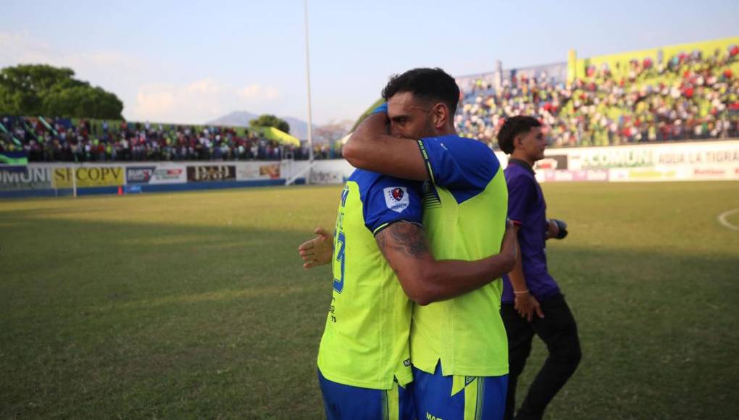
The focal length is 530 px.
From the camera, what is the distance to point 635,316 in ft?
19.1

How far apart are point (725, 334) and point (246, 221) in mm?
13362

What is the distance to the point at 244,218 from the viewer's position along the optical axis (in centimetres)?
1738

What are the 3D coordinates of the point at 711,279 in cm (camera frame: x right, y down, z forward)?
(475, 97, 732)

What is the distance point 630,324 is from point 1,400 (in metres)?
5.81

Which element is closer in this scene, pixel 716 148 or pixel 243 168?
pixel 716 148

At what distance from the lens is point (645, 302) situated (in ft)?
20.9

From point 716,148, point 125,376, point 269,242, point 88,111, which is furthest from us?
point 88,111

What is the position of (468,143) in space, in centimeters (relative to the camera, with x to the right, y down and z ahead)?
(33, -22, 177)

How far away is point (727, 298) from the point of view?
6363mm

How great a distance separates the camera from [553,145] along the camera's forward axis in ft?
134

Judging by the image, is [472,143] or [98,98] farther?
[98,98]

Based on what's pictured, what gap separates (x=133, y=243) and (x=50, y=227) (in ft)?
19.3

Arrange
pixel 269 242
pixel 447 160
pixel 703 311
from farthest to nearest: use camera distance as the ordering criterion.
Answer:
pixel 269 242
pixel 703 311
pixel 447 160

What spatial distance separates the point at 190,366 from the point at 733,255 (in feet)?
29.5

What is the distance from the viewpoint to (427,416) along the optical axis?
177 cm

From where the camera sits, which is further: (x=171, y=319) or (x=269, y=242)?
(x=269, y=242)

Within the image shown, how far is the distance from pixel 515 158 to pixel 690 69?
153 ft

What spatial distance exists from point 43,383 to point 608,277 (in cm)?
710

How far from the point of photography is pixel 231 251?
10812 millimetres

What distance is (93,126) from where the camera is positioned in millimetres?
42938

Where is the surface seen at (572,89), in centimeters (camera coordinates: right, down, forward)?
(1784, -1059, 4619)

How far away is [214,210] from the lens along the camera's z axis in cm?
2089
